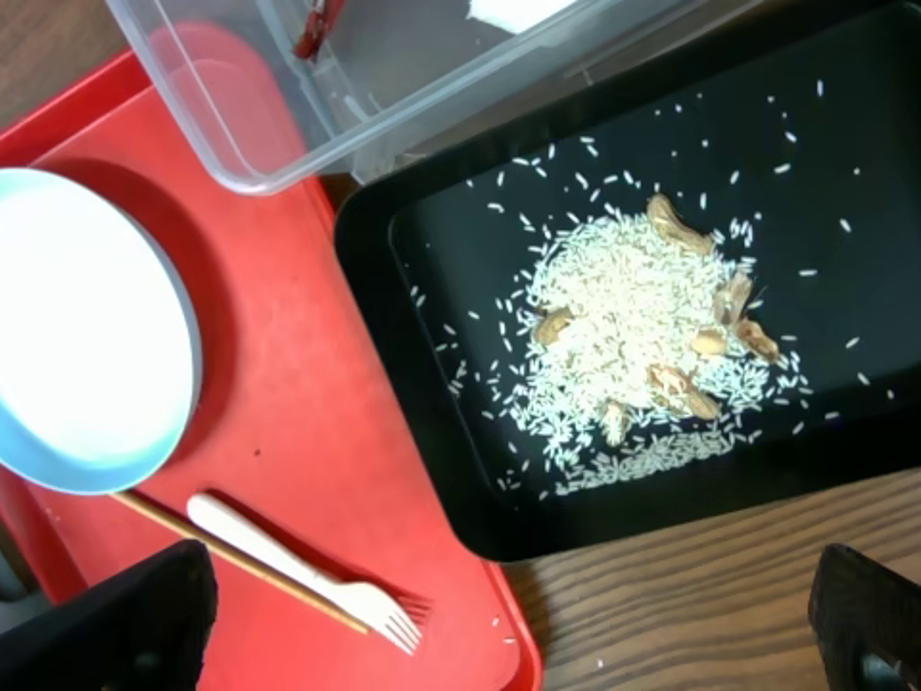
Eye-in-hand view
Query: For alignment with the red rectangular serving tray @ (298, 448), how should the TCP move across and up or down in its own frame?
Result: Left 121 mm, then down 126 mm
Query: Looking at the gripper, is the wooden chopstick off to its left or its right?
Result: Left
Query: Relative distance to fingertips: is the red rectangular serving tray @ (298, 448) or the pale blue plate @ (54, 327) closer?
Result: The red rectangular serving tray
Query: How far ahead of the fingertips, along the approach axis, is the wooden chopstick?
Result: 229 mm
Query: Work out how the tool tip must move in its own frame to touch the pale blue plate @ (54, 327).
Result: Left 267 mm, then down 68 mm, then forward 256 mm
